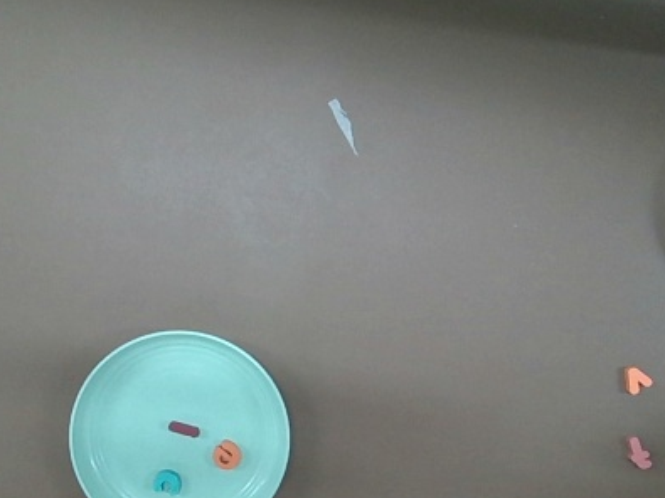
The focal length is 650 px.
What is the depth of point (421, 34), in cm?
58.3
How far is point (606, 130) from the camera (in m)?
0.59
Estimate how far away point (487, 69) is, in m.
0.59
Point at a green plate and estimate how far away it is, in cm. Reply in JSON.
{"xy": [172, 376], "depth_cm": 59.9}
